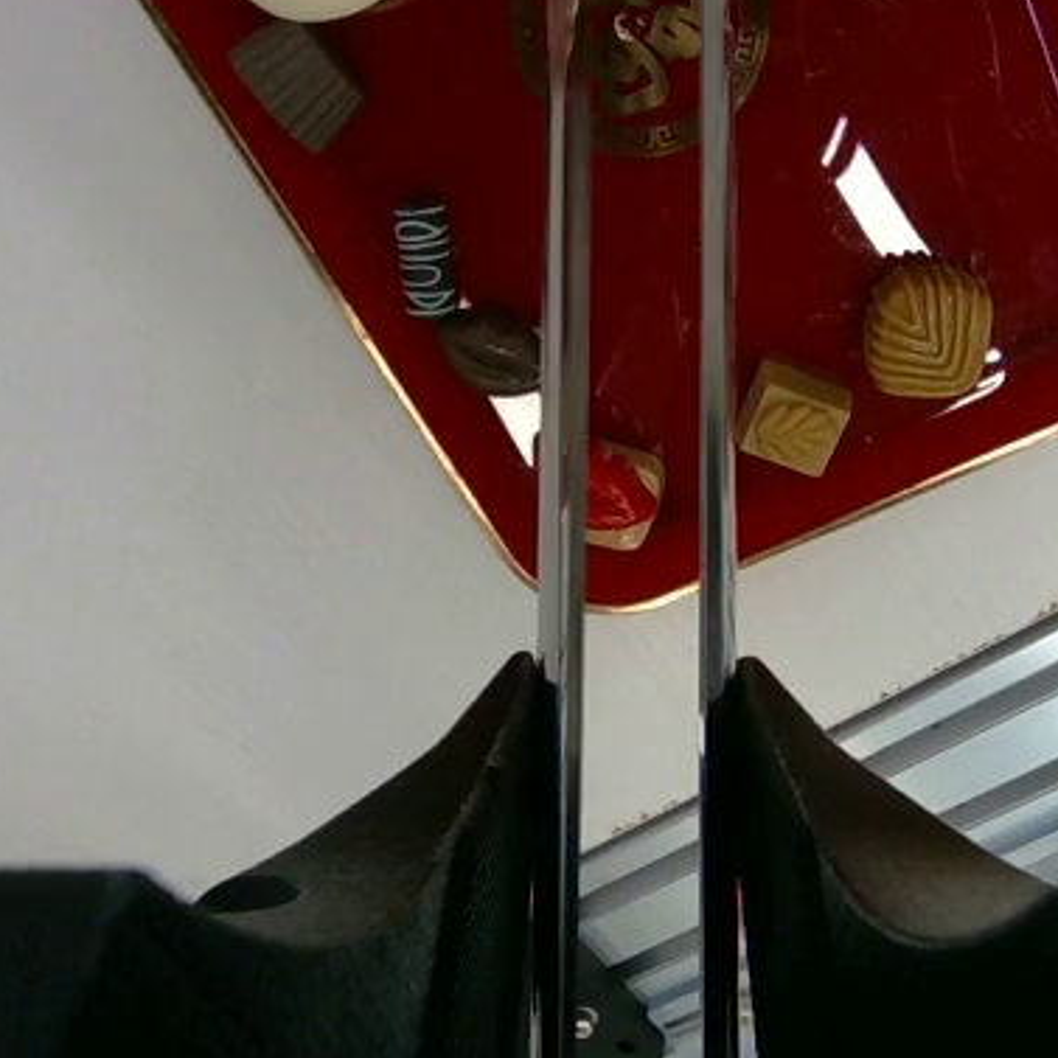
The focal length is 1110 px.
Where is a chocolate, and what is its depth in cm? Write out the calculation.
Pixel: (293, 68)
Edges: (267, 110), (330, 46)
Size in the image = sqrt((330 - 267)^2 + (110 - 46)^2) = 90 px
Real size: about 1.8 cm
Depth = focal length * real size / size in the image = 1110 * 1.8 / 90 = 22.2 cm
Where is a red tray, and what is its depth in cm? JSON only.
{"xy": [933, 88], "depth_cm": 23.3}
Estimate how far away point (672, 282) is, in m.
0.257
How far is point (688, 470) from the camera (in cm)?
27.8
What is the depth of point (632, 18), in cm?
23.0
